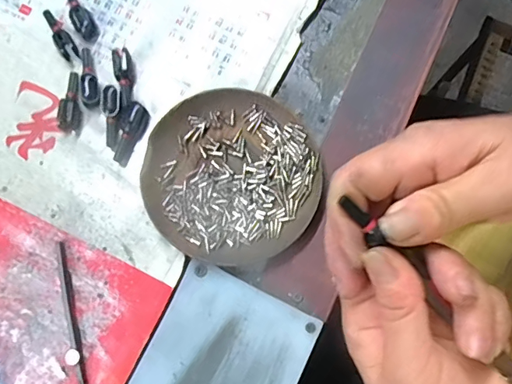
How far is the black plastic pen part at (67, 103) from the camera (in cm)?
33.1
